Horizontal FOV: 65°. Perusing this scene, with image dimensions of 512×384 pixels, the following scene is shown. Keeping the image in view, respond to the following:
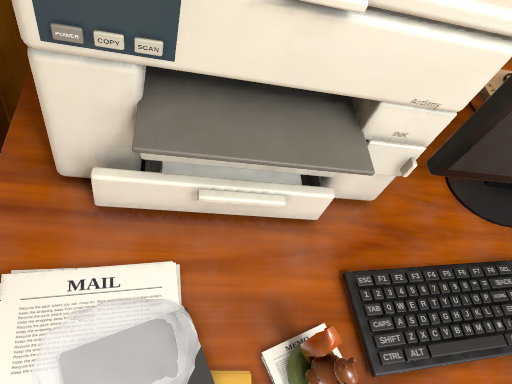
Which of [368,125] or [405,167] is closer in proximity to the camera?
[368,125]

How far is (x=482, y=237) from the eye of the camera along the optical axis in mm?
697

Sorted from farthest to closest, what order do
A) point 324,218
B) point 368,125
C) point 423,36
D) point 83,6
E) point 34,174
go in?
point 324,218 > point 34,174 > point 368,125 > point 423,36 > point 83,6

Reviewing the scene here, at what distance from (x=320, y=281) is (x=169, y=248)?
0.711 feet

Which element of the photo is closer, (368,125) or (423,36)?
(423,36)

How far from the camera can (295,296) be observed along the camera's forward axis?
0.547 meters

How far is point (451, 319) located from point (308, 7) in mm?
466

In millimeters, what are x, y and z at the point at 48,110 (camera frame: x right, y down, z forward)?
(-230, -90, 443)

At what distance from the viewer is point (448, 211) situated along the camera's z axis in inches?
27.96

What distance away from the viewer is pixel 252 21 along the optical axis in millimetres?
364

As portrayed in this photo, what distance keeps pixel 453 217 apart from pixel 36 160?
0.677 meters

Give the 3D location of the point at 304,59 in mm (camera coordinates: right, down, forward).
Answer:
(49, -134, 404)

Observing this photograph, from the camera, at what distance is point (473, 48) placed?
0.408 meters

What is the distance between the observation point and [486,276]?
0.629 metres

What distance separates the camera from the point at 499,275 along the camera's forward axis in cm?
64.0

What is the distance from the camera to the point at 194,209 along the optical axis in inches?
22.03

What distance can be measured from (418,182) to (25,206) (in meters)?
0.634

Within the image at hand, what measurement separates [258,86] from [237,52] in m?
0.120

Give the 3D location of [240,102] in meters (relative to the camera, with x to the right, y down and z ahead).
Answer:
(-0.019, -0.108, 0.485)

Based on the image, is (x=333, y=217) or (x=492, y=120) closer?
(x=492, y=120)

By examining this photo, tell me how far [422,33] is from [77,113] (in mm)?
373

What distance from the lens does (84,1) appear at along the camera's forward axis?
336mm

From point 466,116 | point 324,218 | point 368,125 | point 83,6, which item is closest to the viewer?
point 83,6
